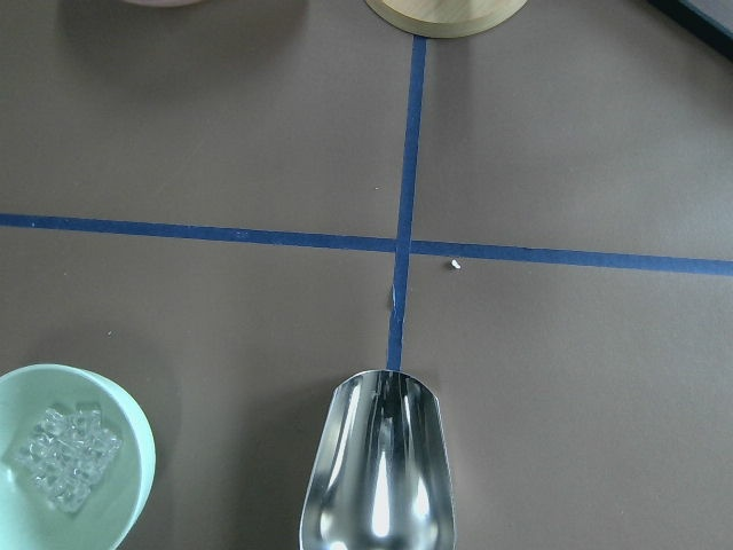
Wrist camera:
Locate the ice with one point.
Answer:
(62, 453)
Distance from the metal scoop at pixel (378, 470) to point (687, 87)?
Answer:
13.6 in
